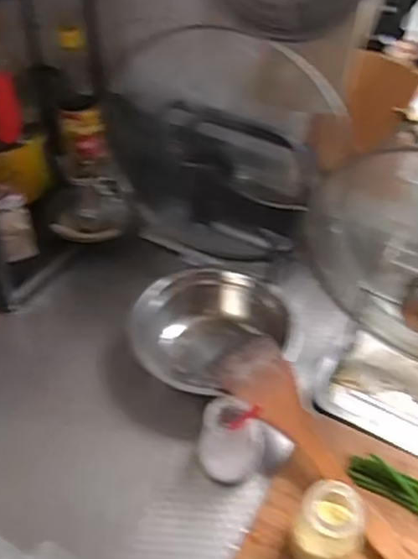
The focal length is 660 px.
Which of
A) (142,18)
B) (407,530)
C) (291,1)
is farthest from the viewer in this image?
(142,18)

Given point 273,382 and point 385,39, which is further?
point 385,39

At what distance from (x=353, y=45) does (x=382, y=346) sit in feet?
1.207

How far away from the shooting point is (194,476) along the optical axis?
72.3 centimetres

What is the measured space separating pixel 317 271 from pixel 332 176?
0.386ft

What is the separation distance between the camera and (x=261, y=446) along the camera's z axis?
28.69 inches

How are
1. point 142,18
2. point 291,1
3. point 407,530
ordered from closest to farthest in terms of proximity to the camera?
point 407,530 → point 291,1 → point 142,18

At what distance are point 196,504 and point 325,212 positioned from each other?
14.37 inches

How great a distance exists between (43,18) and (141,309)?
506mm

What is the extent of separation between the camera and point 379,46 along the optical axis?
0.834m

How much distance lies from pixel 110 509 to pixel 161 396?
6.16 inches

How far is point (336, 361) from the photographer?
0.827 metres

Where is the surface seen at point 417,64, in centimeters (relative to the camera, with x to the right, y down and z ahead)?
(26.3, -27.1, 84.2)

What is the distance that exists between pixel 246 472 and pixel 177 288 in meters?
0.228

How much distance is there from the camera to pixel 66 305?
3.428ft

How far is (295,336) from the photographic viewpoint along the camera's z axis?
2.575ft

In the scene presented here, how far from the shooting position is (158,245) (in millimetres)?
1009

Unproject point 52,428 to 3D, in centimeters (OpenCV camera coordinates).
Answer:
(-19.2, 18.2, 81.1)

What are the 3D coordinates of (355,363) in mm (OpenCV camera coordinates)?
(183, 104, 841)

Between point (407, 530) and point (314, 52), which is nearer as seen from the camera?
point (407, 530)

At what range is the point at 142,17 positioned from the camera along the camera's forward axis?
87.3 centimetres

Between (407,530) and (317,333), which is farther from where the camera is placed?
(317,333)

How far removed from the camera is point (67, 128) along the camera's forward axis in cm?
95.6
